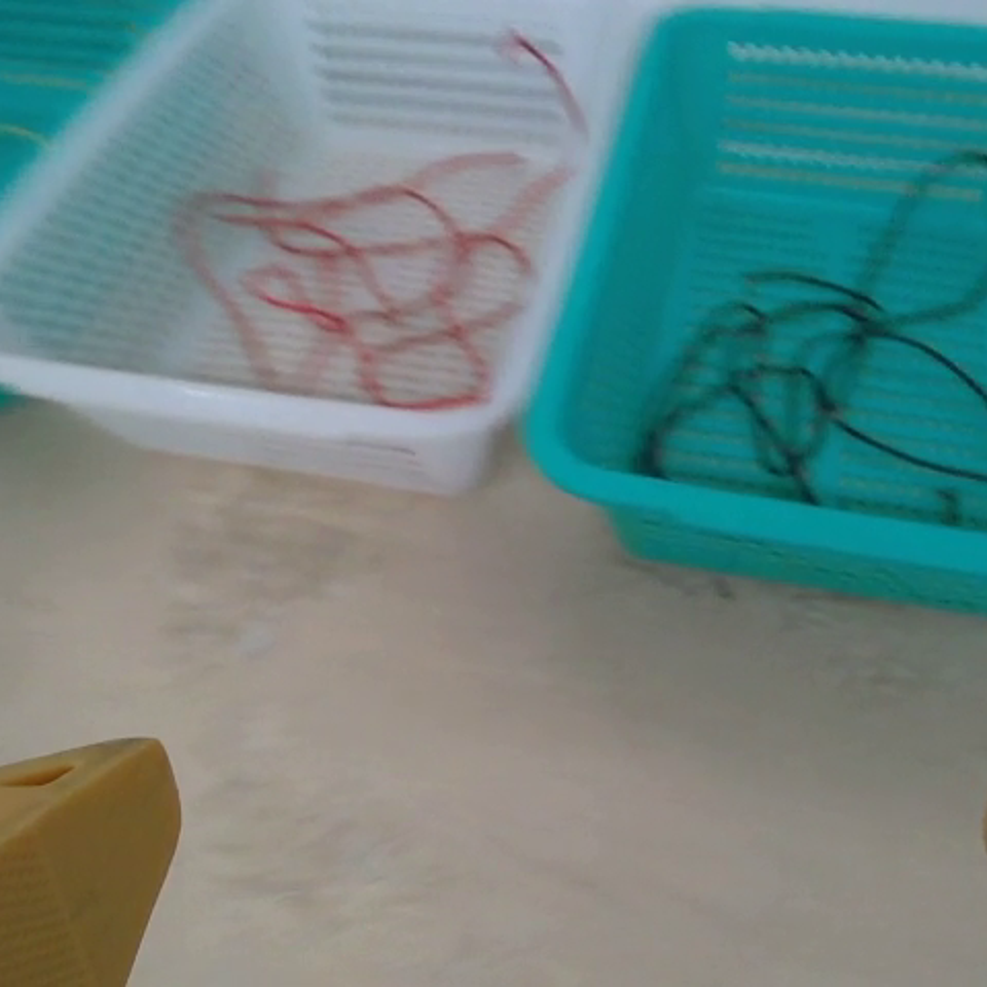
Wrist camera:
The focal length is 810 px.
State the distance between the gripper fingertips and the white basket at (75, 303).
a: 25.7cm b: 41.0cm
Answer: b
